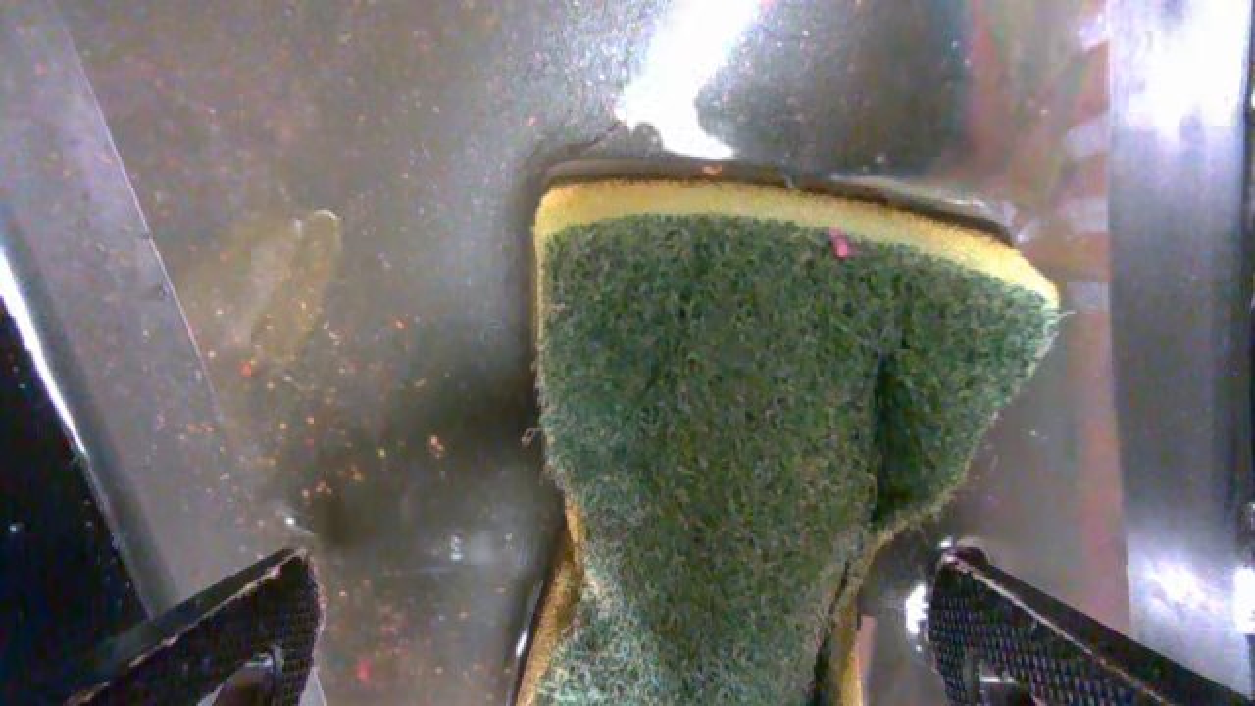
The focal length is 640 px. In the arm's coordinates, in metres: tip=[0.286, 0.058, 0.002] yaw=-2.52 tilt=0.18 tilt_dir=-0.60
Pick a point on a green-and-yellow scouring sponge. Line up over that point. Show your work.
Green-and-yellow scouring sponge: pixel (763, 432)
Where the gripper would land: (620, 584)
Error right in the picture ≈ 0.018 m
Error up in the picture ≈ 0.029 m
Picture right, in the arm's axes = (cos(yaw), sin(yaw)) = (cos(-2.52), sin(-2.52)) = (-0.813, -0.582)
Picture up, in the arm's axes = (-sin(yaw), cos(yaw)) = (0.582, -0.813)
Move = error right × picture right + error up × picture up = 0.018 × (-0.813, -0.582) + 0.029 × (0.582, -0.813) = (0.002, -0.034) m
Target = tip + move = (0.286, 0.058) + (0.002, -0.034) = (0.288, 0.024) m
Distance to move = √(0.002² + (-0.034)²) = 0.034 m
Lined up before moving (within 0.02 m)? 0.034 ≥ 0.02, so no
